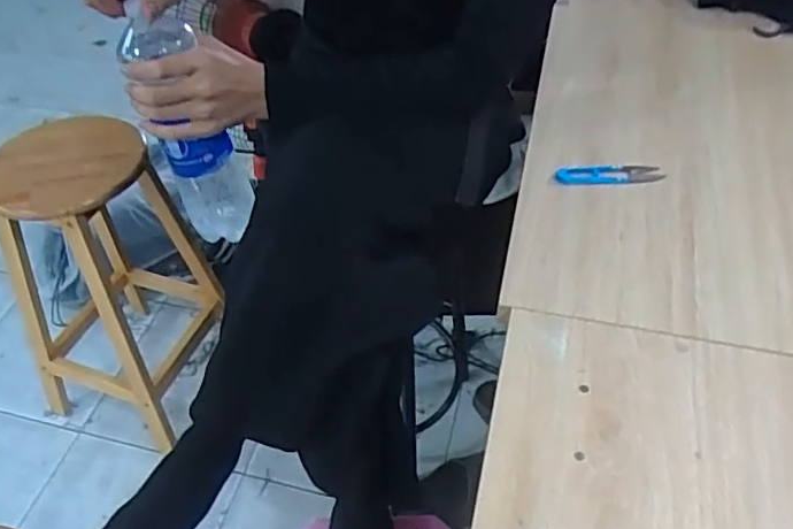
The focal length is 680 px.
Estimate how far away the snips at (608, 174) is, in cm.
79.0
